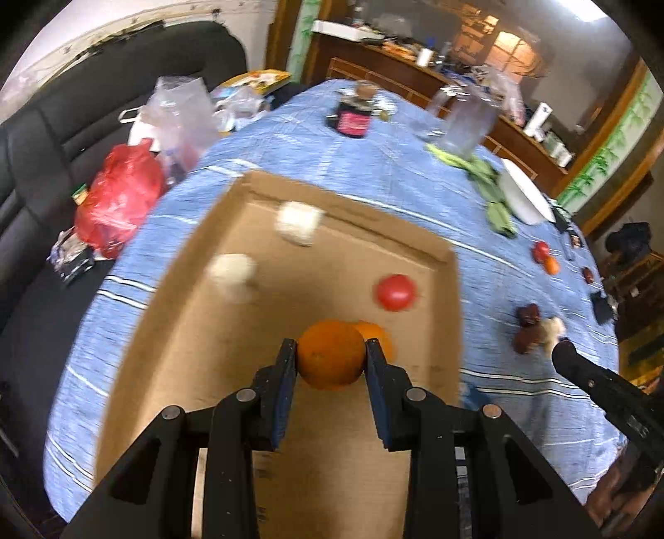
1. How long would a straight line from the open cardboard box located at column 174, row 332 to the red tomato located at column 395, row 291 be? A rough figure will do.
The distance is about 164 mm.
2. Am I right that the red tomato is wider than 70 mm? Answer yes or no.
no
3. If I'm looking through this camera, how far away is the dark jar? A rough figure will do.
About 310 mm.
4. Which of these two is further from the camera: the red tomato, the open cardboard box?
Farther: the red tomato
